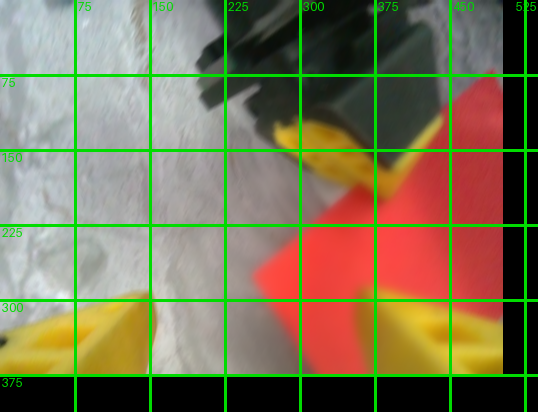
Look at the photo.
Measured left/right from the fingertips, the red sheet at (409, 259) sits 71mm right.
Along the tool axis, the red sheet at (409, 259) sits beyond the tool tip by 43mm.
